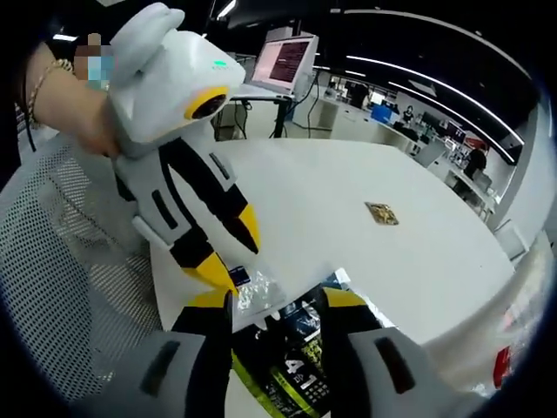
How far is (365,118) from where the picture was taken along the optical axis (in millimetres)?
2178

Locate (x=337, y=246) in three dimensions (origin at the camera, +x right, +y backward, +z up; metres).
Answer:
(0.084, -0.241, -0.051)

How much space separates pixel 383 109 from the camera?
208.8 centimetres

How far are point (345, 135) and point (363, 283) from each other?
111.51 inches

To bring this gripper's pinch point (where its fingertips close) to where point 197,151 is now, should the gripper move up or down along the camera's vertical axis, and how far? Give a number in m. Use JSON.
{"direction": "up", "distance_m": 0.101}

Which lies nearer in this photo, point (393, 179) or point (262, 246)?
point (262, 246)

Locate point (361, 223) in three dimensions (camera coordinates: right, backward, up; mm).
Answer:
(146, -290, -23)

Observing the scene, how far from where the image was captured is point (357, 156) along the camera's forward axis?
569 millimetres

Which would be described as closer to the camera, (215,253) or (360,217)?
(215,253)

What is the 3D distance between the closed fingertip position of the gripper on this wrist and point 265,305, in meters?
0.058

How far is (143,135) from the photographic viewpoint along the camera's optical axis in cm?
6.8

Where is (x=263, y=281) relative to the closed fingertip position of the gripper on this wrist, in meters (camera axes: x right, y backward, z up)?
(-0.025, -0.058, -0.021)

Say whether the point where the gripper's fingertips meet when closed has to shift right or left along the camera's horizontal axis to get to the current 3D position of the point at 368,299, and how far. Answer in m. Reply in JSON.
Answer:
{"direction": "right", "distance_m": 0.099}

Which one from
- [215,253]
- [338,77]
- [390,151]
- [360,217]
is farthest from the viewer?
[338,77]

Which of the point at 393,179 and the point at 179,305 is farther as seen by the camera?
the point at 393,179

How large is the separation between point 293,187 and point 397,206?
25.1 cm

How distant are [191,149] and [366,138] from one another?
2.717 meters

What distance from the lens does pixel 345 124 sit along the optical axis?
8.175 ft

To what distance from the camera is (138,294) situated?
140mm

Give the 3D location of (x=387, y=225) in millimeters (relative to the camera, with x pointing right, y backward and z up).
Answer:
(209, -299, -29)

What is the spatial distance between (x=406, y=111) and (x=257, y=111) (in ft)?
15.104

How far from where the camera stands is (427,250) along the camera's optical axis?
0.262 m

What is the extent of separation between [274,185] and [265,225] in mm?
103

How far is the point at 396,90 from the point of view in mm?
3643

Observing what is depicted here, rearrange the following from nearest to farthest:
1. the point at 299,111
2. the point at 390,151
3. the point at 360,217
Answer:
the point at 360,217 < the point at 390,151 < the point at 299,111

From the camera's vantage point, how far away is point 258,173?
35.5 centimetres

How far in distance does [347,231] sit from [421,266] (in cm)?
15.5
